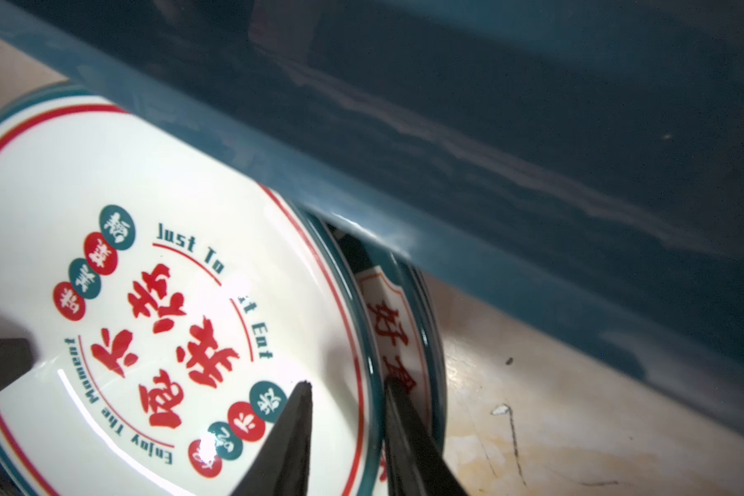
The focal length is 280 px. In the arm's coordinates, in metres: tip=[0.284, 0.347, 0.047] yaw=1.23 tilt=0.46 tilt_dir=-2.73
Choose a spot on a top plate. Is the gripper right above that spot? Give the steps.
Top plate: at (176, 293)
Where the gripper would land: (343, 394)
Gap right in the image ≈ -0.072 m
Gap up in the image ≈ 0.026 m
Image right, in the arm's axes = (cos(yaw), sin(yaw)) = (cos(1.23), sin(1.23)) = (0.334, 0.942)
Image up, in the arm's axes = (-sin(yaw), cos(yaw)) = (-0.942, 0.334)
Move = gap right · image right + gap up · image up = -0.072 · (0.334, 0.942) + 0.026 · (-0.942, 0.334) = (-0.049, -0.059) m
Goal = tip + move = (0.284, 0.347) + (-0.049, -0.059) = (0.235, 0.288) m
Distance to move = √((-0.049)² + (-0.059)²) = 0.077 m
Lined up (within 0.02 m)? 0.077 ≥ 0.02, so no
